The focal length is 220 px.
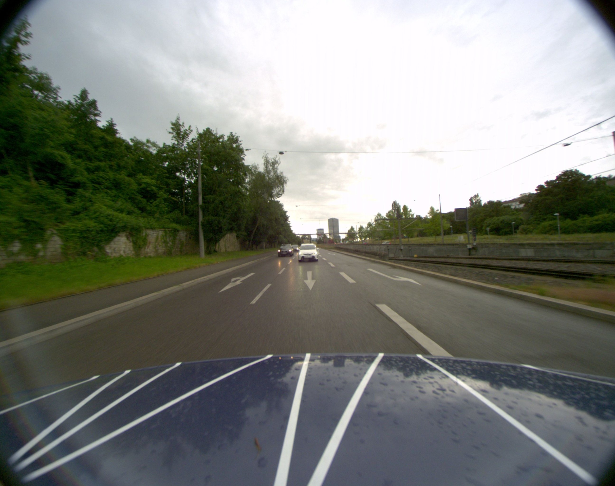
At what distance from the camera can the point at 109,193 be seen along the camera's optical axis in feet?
55.2

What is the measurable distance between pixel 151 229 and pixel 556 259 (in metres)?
33.7

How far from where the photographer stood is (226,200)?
21.0m

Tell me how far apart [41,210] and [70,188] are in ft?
22.5

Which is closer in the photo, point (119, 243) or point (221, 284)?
point (221, 284)

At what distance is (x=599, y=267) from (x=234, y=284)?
19.5m

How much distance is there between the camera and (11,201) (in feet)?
32.0

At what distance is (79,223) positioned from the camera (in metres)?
12.5

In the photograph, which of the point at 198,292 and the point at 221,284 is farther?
the point at 221,284

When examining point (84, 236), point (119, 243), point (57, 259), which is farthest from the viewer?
point (119, 243)

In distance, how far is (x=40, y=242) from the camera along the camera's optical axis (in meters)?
9.89

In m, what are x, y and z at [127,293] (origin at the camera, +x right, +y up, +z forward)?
(-6.24, -1.67, 7.44)

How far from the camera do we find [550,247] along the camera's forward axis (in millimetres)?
20021

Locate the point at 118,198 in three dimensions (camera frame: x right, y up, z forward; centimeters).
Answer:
(-1516, 377, 1725)

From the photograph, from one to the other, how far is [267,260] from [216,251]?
8.50 meters

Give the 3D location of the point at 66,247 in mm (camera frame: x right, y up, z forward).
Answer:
(-12207, -90, 10884)

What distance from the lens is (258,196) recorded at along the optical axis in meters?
38.7

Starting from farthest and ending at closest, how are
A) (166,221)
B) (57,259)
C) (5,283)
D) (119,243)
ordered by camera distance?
(166,221)
(119,243)
(57,259)
(5,283)

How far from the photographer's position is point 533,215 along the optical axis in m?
45.0

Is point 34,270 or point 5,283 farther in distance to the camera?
point 34,270

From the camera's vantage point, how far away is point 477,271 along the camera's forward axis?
12.0 meters

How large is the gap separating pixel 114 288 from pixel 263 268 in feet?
26.1

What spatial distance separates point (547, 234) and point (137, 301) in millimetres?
56044
